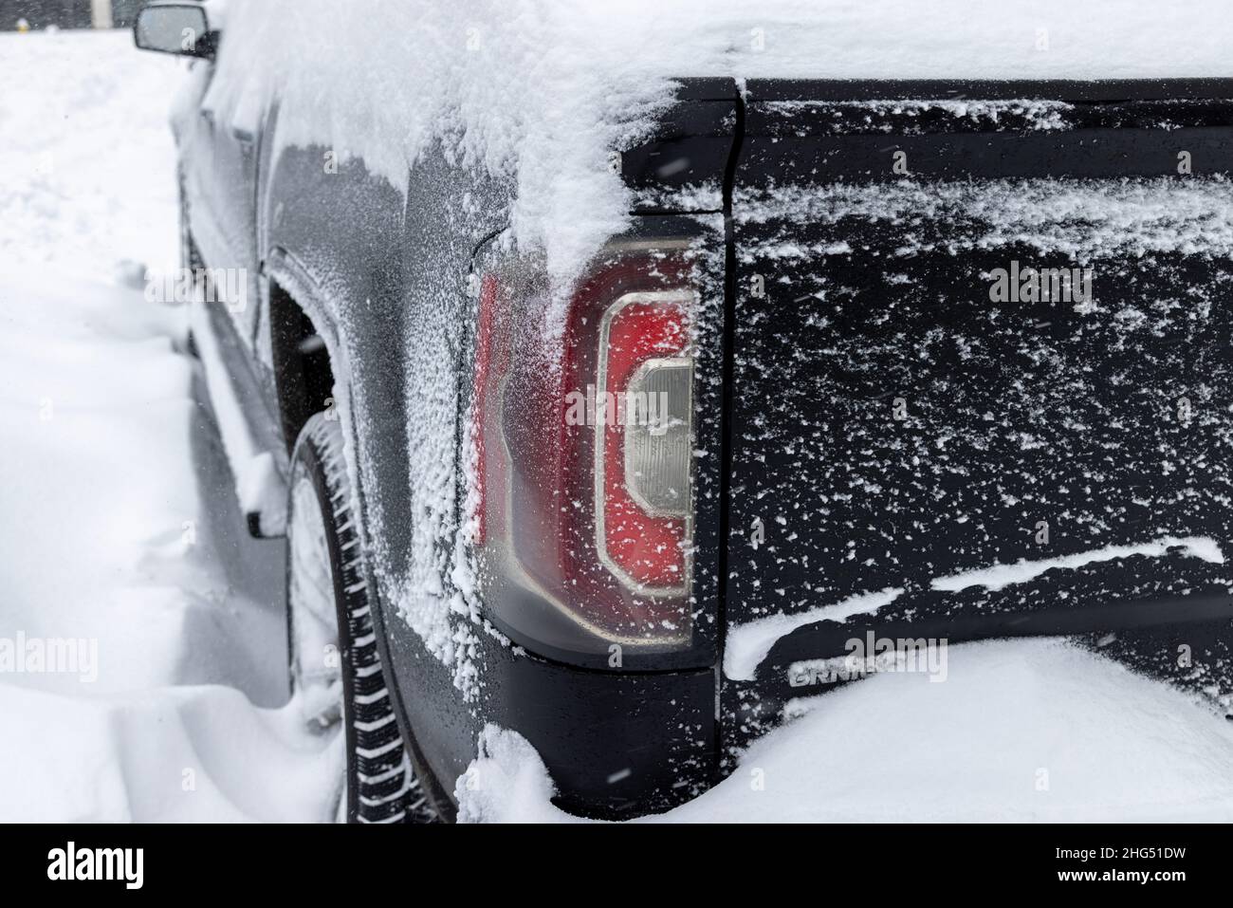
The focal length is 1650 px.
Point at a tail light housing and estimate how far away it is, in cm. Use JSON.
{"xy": [590, 460], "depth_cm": 167.5}
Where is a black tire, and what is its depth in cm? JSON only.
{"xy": [358, 636], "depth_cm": 232.6}
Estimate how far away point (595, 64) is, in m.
1.602
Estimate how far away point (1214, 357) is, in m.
1.836
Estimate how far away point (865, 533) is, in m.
1.762
